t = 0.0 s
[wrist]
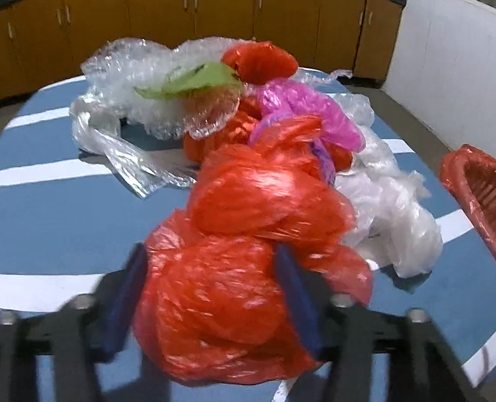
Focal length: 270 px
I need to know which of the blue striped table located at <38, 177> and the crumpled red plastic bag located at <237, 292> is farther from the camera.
Of the blue striped table located at <38, 177> and the crumpled red plastic bag located at <237, 292>, the more distant from the viewpoint is the blue striped table.
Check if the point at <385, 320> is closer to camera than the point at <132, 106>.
yep
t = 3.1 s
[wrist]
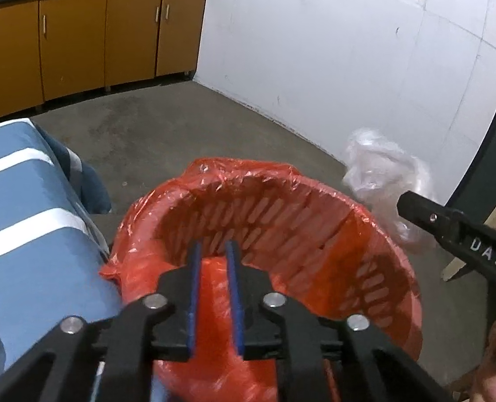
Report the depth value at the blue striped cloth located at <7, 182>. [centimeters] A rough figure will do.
The range from the camera to the blue striped cloth located at <7, 182> is 21 cm.
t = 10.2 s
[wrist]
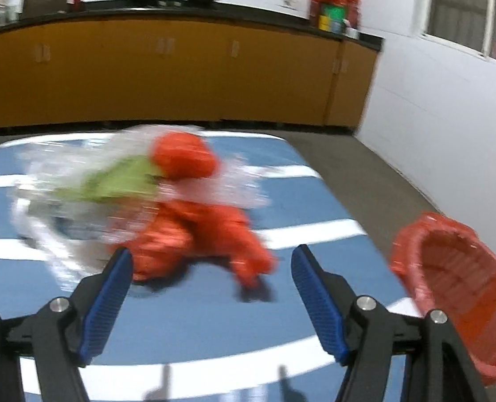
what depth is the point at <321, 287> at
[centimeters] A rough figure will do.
From the look of it, the point at <321, 287> is 9 cm from the camera.
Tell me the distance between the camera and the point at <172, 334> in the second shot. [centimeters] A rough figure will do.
Measured from the camera, the point at <172, 334> in the second shot is 7 cm away.
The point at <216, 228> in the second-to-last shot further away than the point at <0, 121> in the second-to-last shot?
nope
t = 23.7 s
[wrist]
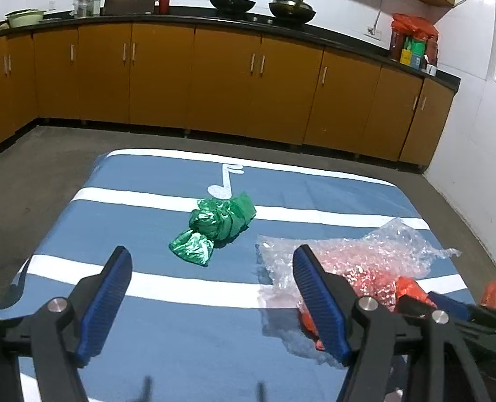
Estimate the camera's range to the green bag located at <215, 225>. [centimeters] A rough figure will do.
The range from the camera to the green bag located at <215, 225> is 28 cm.
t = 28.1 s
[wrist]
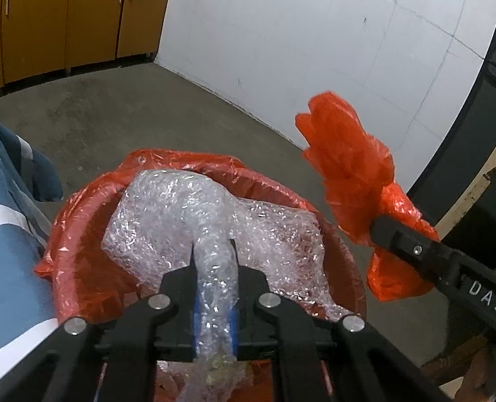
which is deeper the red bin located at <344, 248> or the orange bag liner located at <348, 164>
Comparing how far the red bin located at <344, 248> and the orange bag liner located at <348, 164> are from the camera, the farther is the red bin.
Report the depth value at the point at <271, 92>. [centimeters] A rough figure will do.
From where the picture was taken, the point at <271, 92> is about 142 cm away.
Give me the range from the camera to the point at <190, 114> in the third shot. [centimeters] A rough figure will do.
The estimated depth of the point at <190, 114> in the third shot from the camera is 161 cm.
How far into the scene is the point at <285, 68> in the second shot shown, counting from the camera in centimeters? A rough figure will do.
The point at <285, 68> in the second shot shown lies at roughly 143 cm from the camera.
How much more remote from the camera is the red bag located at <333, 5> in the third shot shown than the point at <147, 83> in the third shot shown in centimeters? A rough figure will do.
The range offset of the red bag located at <333, 5> in the third shot shown beyond the point at <147, 83> in the third shot shown is 28 cm.
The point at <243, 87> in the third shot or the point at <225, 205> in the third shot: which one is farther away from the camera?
Between the point at <243, 87> in the third shot and the point at <225, 205> in the third shot, the object deeper in the scene is the point at <243, 87> in the third shot.
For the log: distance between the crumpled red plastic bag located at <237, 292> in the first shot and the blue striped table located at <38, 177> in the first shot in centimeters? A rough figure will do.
The blue striped table located at <38, 177> in the first shot lies at a distance from the crumpled red plastic bag located at <237, 292> in the first shot of about 23 cm.
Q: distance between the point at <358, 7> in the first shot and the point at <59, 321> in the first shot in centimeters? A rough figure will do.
The segment joining the point at <358, 7> in the first shot and the point at <59, 321> in the first shot has a length of 205 cm.
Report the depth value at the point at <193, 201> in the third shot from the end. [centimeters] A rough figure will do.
Relative to the camera, the point at <193, 201> in the third shot from the end sits at a depth of 21 cm.
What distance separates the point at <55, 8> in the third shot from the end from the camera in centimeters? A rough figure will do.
From the look of it, the point at <55, 8> in the third shot from the end is 120 cm from the camera.
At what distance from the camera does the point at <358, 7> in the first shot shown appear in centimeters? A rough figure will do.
Measured from the camera, the point at <358, 7> in the first shot shown is 138 cm away.
